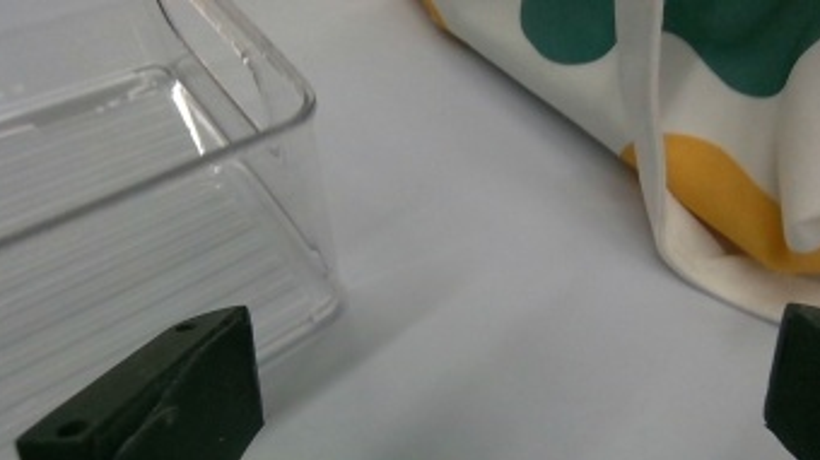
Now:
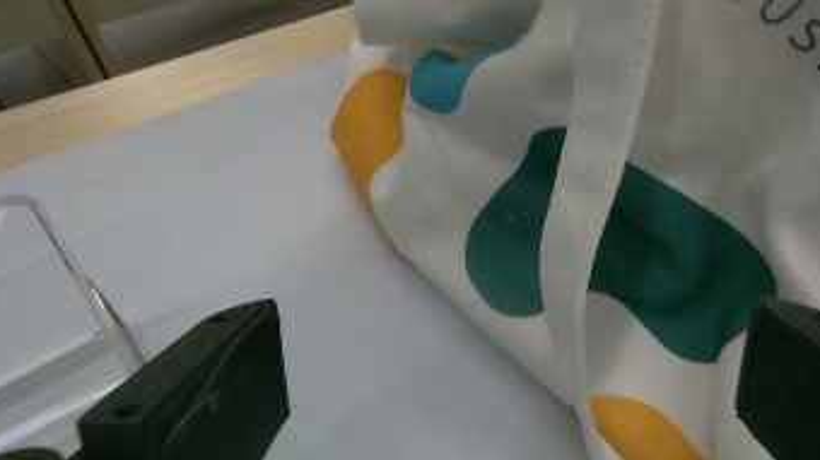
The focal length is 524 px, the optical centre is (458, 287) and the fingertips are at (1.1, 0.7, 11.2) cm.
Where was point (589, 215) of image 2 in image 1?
out of view
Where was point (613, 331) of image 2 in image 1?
[675, 72]
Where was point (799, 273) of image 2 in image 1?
out of view
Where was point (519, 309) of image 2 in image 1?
[576, 56]
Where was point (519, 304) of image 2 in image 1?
[577, 51]
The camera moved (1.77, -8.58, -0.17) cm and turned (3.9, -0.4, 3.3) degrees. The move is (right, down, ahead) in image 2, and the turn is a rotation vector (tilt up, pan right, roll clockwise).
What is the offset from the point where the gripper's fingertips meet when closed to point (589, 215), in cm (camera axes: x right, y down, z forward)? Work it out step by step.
In image 1: out of view, so can't triangulate
Estimated depth ≈ 14.5 cm
Right of the camera = (x − centre x) × depth ÷ focal length = (589 − 458) × 14.5 ÷ 524 = 3.6 cm
Down from the camera = (y − centre y) × depth ÷ focal length = (215 − 287) × 14.5 ÷ 524 = -2.0 cm
From the fingertips = (right, down, depth) − fingertips = (3.6, -2.0, 14.5) − (1.1, 0.7, 11.2) = (2.5, -2.7, 3.3) cm
Would closing now pinch that exact spot? no
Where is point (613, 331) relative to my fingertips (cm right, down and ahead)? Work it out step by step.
In image 1: (675, 72)
Lens distortion: small
With the camera's turn undone = (675, 72) rotated by (-3.9, 0.4, -3.3) degrees = (662, 100)
Shift in y = 100 − 331 = -231 px
Pixels from centre = 100 − 287 = -187 px
Depth = (focal length × move down − pixels from centre × move ahead) ÷ shift = (524 × (-8.58) − (-187) × (-0.17)) ÷ (-231) = (-4495.92 − 31.79) ÷ (-231) = -4527.71 ÷ (-231) = 19.6 cm
Right of the camera = (x − centre x) × depth ÷ focal length = (613 − 458) × 19.6 ÷ 524 = 5.8 cm
Down from the camera = (y − centre y) × depth ÷ focal length = (331 − 287) × 19.6 ÷ 524 = 1.6 cm
From the fingertips = (right, down, depth) − fingertips = (5.8, 1.6, 19.6) − (1.1, 0.7, 11.2) = (4.7, 0.9, 8.4) cm
Would closing now pinch that exact spot? no
